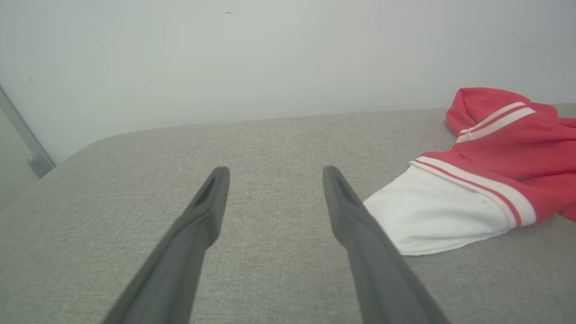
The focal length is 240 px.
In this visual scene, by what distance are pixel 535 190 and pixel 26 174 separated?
3.232 feet

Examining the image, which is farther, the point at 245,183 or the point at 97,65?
the point at 97,65

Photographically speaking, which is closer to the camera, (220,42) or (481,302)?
(481,302)

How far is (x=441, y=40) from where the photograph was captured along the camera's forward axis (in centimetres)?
48.7

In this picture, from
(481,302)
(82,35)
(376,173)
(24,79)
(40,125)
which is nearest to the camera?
(481,302)

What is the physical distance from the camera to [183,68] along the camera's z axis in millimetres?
514

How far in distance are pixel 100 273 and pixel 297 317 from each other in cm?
16.2

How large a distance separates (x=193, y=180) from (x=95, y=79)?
1.553 ft

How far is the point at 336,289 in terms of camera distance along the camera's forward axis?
16.5cm

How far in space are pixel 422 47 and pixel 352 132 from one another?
31.8 cm

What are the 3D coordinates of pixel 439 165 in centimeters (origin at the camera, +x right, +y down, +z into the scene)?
(14.9, 0.3, 23.3)

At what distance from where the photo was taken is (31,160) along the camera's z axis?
604 mm

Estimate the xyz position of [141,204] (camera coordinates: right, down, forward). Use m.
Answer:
(-0.155, 0.044, 0.246)

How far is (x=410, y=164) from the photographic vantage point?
0.863 feet

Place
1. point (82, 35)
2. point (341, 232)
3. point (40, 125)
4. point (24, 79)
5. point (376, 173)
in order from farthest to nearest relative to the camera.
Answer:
point (40, 125) → point (24, 79) → point (82, 35) → point (376, 173) → point (341, 232)

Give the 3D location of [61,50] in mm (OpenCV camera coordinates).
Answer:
(-500, -246, 485)

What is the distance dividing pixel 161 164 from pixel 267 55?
0.326 metres

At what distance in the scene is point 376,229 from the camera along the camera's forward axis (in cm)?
7.2

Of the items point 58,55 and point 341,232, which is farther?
point 58,55

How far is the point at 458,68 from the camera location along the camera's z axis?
0.521 m

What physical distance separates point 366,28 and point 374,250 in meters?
0.521

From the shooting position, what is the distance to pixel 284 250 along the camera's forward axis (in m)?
0.190

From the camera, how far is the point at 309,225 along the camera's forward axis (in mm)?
207
